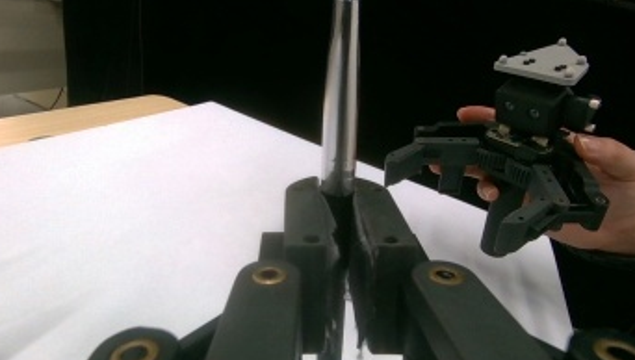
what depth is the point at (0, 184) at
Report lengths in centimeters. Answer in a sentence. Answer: The distance from the camera to the point at (0, 184) is 29.4 centimeters.
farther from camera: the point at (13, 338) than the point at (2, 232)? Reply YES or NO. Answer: NO
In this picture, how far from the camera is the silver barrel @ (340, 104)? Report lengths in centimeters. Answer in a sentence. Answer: Looking through the camera, the silver barrel @ (340, 104) is about 8.9 centimeters away.
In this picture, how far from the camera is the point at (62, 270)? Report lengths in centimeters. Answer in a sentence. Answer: The point at (62, 270) is at a depth of 24.0 centimeters.
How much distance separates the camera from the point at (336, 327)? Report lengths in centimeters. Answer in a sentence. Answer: The z-distance from the camera to the point at (336, 327) is 9.8 centimeters.
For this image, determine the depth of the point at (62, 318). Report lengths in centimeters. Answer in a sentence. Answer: The camera is separated from the point at (62, 318) by 21.1 centimeters.
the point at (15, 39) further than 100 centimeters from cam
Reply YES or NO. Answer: YES
